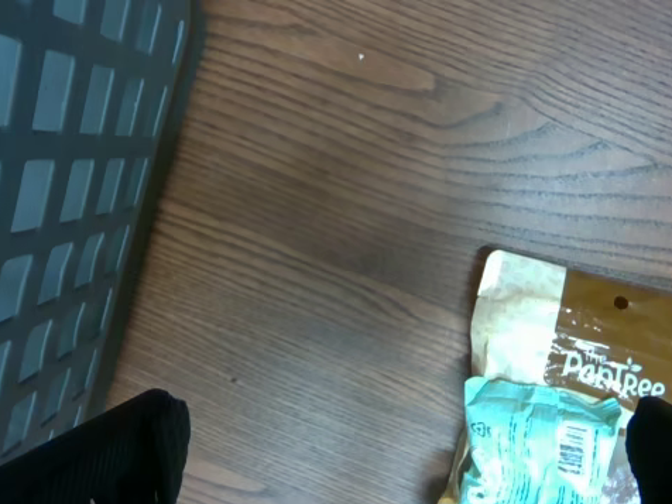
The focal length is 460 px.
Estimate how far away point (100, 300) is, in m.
0.24
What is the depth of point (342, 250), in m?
0.28
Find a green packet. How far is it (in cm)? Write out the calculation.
Position in the image: (542, 432)
Opposite edges: (469, 442), (613, 449)
Size in pixels = sqrt((613 - 469)^2 + (449 - 442)^2) = 144 px
True size ≈ 7.3 cm
Depth = focal length * true size / size in pixels = 460 * 7.3 / 144 = 23.3 cm
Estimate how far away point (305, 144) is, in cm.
26.7
